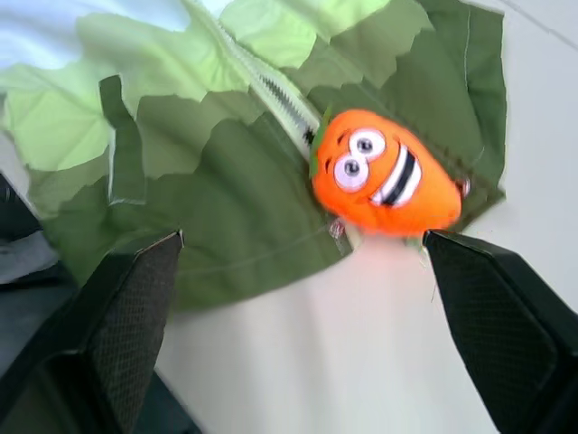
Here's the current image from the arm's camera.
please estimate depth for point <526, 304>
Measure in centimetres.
~6.3 cm
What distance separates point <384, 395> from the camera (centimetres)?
~19.9 cm
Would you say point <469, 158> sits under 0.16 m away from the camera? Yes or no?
No
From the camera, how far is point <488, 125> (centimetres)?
~25.0 cm
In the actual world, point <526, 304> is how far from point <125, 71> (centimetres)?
~28.5 cm
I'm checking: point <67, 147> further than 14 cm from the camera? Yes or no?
Yes
